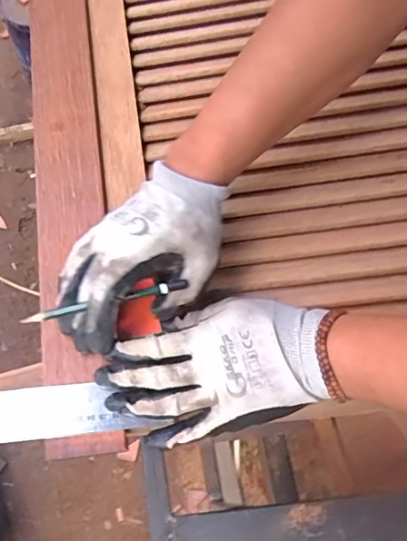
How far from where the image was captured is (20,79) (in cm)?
222.8

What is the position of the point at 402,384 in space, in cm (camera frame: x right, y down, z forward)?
(11.3, 6.9, 32.2)

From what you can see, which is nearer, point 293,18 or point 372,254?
point 293,18

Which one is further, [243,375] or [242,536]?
[242,536]

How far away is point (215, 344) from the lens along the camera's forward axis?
37.8 cm

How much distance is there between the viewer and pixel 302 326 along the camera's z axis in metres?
0.386

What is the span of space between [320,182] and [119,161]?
0.640 feet

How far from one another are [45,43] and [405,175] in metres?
0.393

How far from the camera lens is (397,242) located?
1.637 ft

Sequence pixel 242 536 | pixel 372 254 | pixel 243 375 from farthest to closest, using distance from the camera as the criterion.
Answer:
1. pixel 242 536
2. pixel 372 254
3. pixel 243 375

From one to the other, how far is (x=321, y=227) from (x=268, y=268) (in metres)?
0.065

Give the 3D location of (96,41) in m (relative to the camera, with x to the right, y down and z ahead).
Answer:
(-0.123, -0.254, 0.566)

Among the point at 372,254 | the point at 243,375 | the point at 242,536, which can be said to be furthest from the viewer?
the point at 242,536

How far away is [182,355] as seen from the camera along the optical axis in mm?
382

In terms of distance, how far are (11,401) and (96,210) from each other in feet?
0.631

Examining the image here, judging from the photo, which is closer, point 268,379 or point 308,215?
point 268,379

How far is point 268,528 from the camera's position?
0.615 metres

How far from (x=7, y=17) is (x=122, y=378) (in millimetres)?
1955

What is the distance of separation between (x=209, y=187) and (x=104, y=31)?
0.298 m

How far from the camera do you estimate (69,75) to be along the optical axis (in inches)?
20.84

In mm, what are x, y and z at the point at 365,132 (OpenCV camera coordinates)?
(151, -133, 547)

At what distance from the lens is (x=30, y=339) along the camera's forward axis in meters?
1.787

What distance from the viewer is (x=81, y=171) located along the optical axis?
1.588ft
